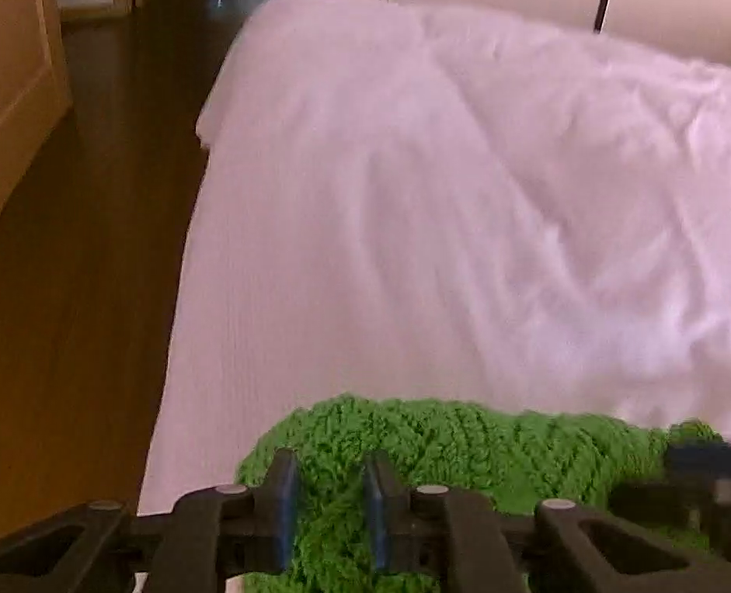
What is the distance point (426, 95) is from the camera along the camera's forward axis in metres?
0.601

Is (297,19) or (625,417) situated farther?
(297,19)

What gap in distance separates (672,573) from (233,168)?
457 mm

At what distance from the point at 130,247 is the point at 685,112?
3.747 ft

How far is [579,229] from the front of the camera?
42.6cm

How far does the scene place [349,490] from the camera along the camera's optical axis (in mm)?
145

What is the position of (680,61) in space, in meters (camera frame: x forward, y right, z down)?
(0.940, 0.610, -0.459)

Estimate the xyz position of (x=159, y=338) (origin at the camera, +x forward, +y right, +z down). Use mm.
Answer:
(1074, -397, 79)

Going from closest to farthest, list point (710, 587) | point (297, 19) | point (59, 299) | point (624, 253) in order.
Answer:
point (710, 587), point (624, 253), point (297, 19), point (59, 299)

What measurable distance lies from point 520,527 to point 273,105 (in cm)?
52.0

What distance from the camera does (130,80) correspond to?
6.249 ft

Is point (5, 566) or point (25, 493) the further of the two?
point (25, 493)

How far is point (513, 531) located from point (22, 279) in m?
1.319

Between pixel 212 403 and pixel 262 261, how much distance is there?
10.7cm

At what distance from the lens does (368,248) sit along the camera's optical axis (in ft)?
1.288

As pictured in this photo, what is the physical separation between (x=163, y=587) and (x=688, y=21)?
7.445 feet

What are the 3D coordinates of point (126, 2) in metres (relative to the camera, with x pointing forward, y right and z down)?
(2.448, -1.161, -1.477)

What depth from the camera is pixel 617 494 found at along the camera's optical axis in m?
0.163

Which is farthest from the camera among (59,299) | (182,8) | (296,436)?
(182,8)

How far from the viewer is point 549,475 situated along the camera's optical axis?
0.160 meters

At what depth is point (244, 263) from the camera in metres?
0.380

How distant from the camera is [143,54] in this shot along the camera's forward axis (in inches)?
82.38

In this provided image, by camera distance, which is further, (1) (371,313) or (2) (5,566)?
(1) (371,313)
